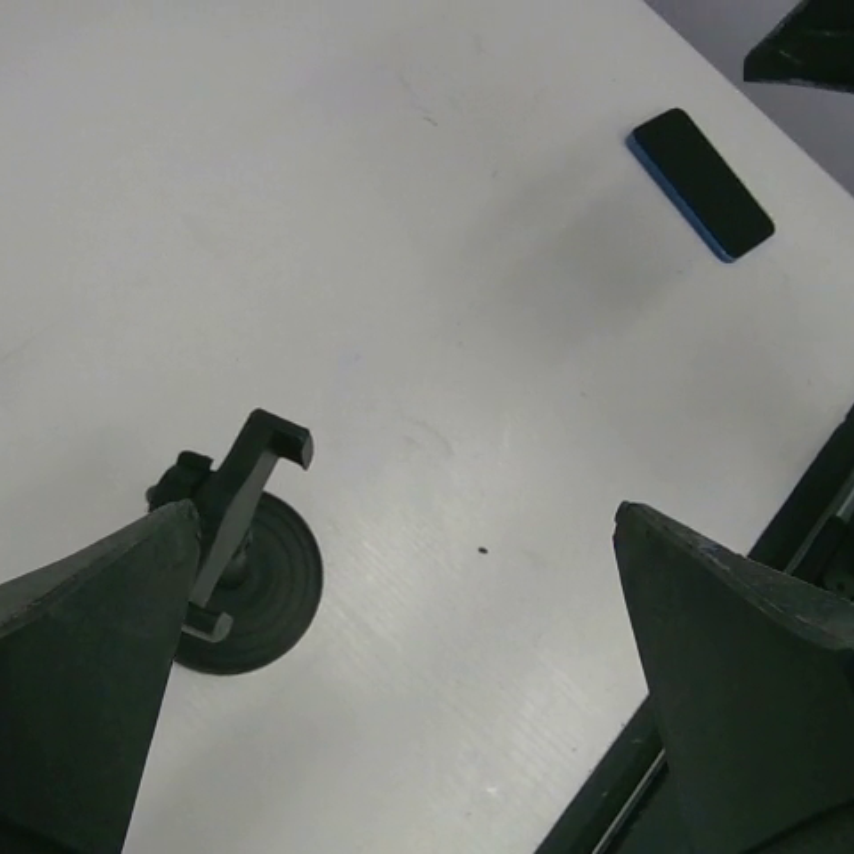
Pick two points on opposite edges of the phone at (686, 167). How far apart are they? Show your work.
True span: about 14.5 cm
Edges: (649, 120), (751, 248)
Span in pixels = sqrt((751 - 649)^2 + (248 - 120)^2) = 164 px
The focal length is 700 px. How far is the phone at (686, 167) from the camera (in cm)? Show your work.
Distance = focal length * true span / span in pixels = 700 * 14.5 / 164 = 61.9 cm
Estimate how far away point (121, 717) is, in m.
0.111
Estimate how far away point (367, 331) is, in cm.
49.5
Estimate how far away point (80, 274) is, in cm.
45.9
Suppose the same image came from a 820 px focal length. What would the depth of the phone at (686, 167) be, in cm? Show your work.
Distance = focal length * true span / span in pixels = 820 * 14.5 / 164 = 72.5 cm
